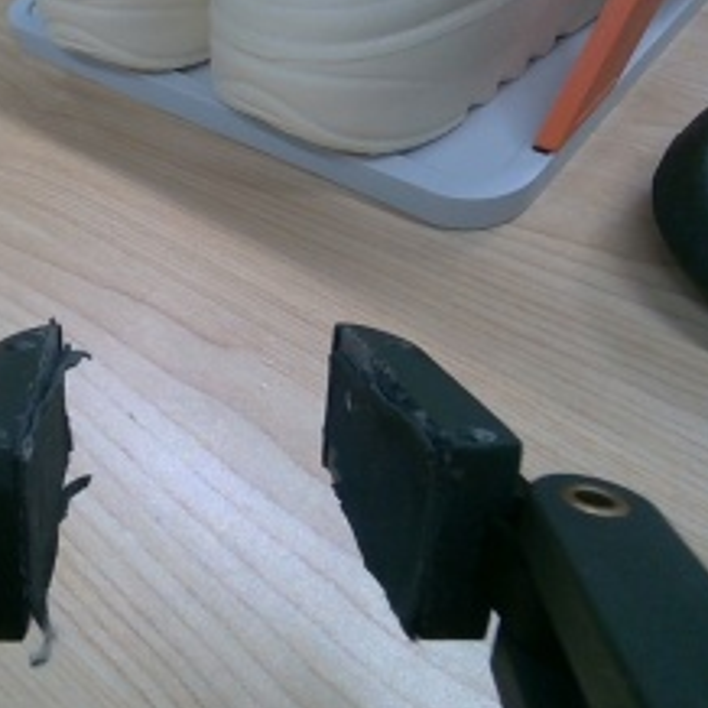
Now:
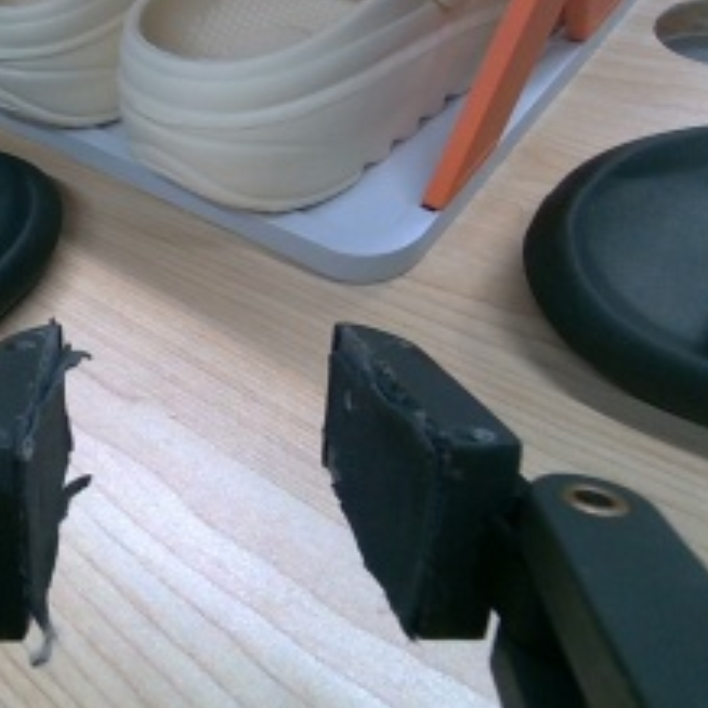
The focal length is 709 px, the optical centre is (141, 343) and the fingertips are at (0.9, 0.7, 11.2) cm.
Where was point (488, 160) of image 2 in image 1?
[604, 102]
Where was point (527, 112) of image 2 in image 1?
[646, 51]
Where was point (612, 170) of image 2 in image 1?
out of view
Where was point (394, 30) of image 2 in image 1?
out of view
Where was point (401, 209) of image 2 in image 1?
[510, 152]
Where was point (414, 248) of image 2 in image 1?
[523, 193]
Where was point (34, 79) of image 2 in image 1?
[116, 18]
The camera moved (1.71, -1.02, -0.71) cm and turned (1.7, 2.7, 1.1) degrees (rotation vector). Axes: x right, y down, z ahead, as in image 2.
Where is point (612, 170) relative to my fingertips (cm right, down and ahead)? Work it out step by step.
In image 1: out of view, so can't triangulate
Depth by eye ≈ 20.4 cm
Right of the camera = (x − centre x) × depth / focal length = (612 − 141) × 20.4 / 709 = 13.6 cm
Down from the camera = (y − centre y) × depth / focal length = (170 − 343) × 20.4 / 709 = -5.0 cm
Offset = (right, down, depth) − fingertips = (13.6, -5.0, 20.4) − (0.9, 0.7, 11.2) = (12.7, -5.7, 9.2) cm
If I closed now, would that point be between the fingertips? no
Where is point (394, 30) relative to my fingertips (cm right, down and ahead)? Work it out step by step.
In image 1: out of view, so can't triangulate
Depth by eye ≈ 21.0 cm
Right of the camera ≈ 7.6 cm
Down from the camera ≈ -9.4 cm
Offset = (right, down, depth) − fingertips = (7.6, -9.4, 21.0) − (0.9, 0.7, 11.2) = (6.7, -10.1, 9.8) cm
If I closed now, would that point be between the fingertips? no
